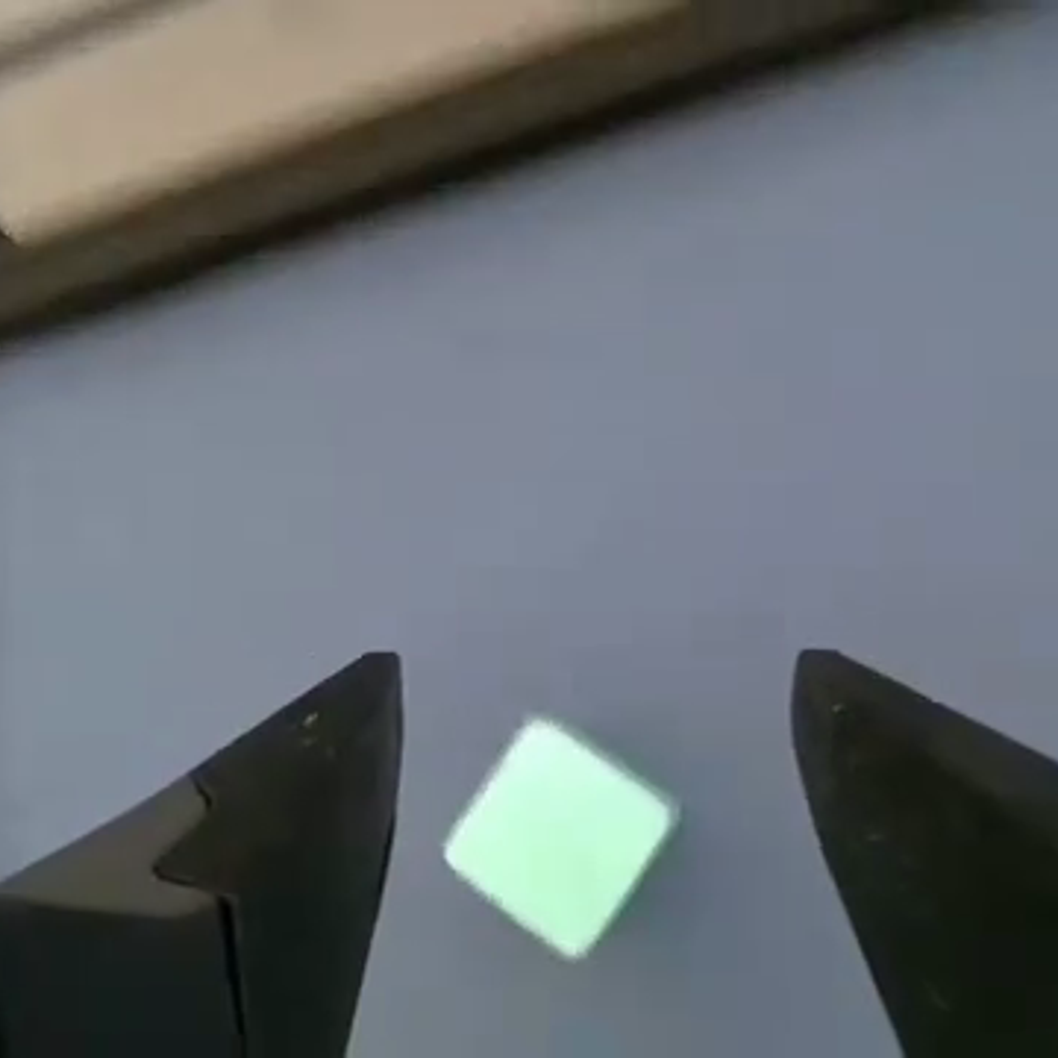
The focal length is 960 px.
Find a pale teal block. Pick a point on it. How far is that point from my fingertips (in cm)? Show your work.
Where the fingertips would meet: pixel (599, 705), depth ~ 11.0 cm
Pale teal block: pixel (562, 839), depth ~ 16.2 cm
Ahead = object depth - fingertip depth = 16.2 - 11.0 = 5.2 cm
Right of the fingertips ~ -0.1 cm
Down from the fingertips ~ 3.2 cm
Distance = sqrt(ahead**2 + right**2 + down**2) = sqrt(5.2**2 + (-0.1)**2 + 3.2**2) = 6.1 cm
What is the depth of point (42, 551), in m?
0.21
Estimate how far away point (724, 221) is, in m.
0.20
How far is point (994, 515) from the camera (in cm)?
17.4
